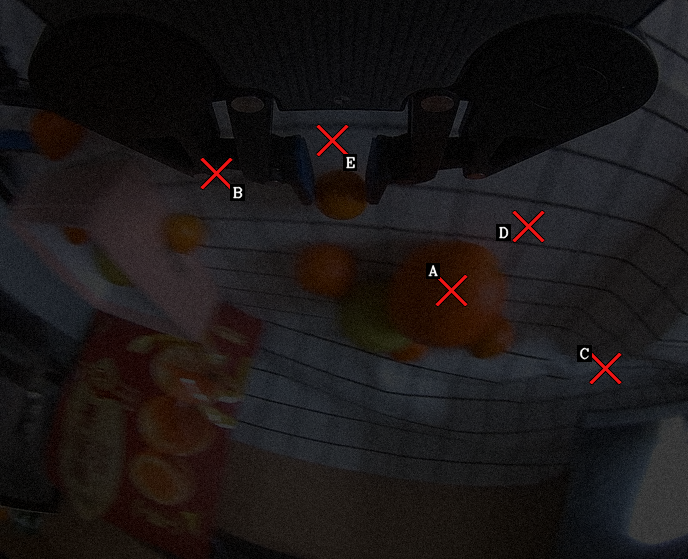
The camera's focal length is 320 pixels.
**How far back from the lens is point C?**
The range from the camera to point C is 28.1 cm.

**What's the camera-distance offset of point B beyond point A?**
The front-to-back separation from point A back to point B is 2.7 cm.

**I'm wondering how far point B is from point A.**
In the real scene, point A and point B are separated by 16.9 cm, point to point.

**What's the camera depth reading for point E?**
In camera coordinates, point E has a depth of 16.3 cm.

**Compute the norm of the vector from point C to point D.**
Measured point to point, point C and point D are 26.7 cm apart.

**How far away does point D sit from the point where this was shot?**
Measured from the camera, point D is 17.9 cm away.

